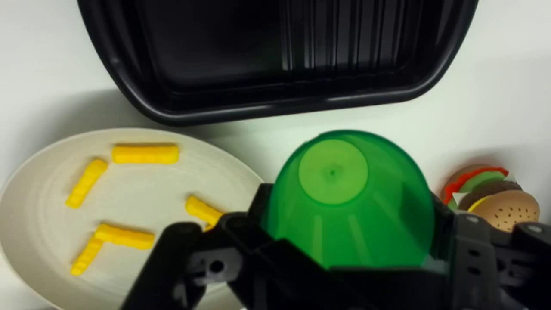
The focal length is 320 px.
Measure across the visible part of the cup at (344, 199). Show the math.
Real size ≈ 7.0 cm
Edges: (269, 200), (431, 198)
Apparent size = √((431 - 269)² + (200 - 198)²) = 162 px
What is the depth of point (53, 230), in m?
0.303
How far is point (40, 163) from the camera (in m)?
0.250
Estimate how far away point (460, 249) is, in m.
0.094
